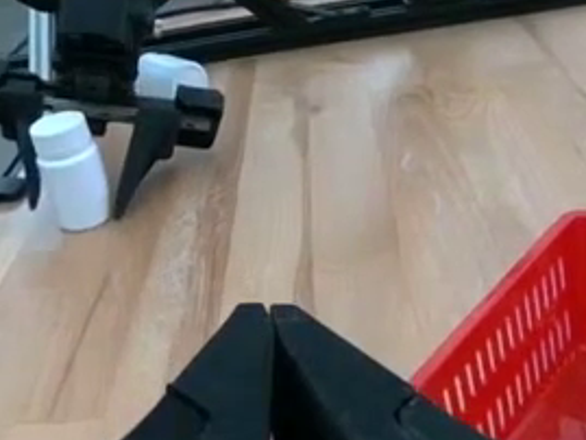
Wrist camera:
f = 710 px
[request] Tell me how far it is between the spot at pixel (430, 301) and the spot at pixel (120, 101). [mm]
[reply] 255
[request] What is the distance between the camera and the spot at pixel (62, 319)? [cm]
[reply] 37
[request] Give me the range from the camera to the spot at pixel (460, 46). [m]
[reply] 0.63
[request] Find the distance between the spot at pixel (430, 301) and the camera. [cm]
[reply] 35
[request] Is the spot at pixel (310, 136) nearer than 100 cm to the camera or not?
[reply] Yes.
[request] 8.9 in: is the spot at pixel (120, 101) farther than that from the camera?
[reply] Yes.
